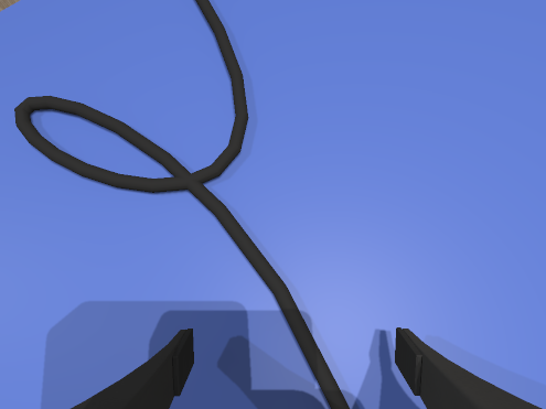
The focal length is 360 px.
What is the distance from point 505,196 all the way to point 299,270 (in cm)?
9.4

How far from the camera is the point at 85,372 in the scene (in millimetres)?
128

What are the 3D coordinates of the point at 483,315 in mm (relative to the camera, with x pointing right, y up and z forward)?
(80, -42, 134)

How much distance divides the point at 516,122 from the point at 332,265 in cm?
10.9

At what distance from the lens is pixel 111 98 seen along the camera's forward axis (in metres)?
0.170

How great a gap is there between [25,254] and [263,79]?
0.125 metres

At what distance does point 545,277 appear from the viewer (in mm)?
138

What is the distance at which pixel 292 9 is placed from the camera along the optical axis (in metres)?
0.189

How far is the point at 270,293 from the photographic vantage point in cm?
13.7

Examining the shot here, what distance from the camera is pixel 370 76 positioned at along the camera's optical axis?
6.84 inches

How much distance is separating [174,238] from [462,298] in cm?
11.5

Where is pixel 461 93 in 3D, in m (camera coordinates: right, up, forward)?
(0.089, 0.052, 0.170)

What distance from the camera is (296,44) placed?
181 mm

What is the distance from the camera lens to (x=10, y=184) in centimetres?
15.5

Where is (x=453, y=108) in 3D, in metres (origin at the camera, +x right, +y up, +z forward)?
(0.084, 0.044, 0.167)

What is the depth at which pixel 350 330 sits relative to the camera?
132 millimetres
